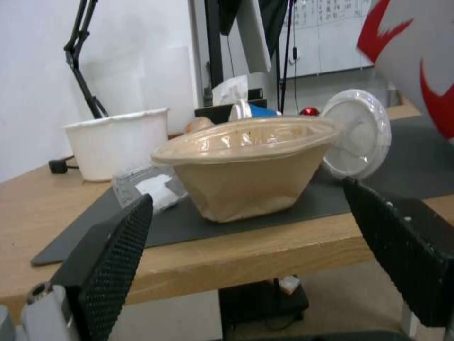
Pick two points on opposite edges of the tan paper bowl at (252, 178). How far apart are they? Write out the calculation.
True size ≈ 11.0 cm
Opposite edges: (240, 120), (260, 214)
Apparent size = sqrt((260 - 240)^2 + (214 - 120)^2) = 96 px
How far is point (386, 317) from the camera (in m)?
1.038
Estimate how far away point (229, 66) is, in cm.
255.3
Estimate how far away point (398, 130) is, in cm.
46.7
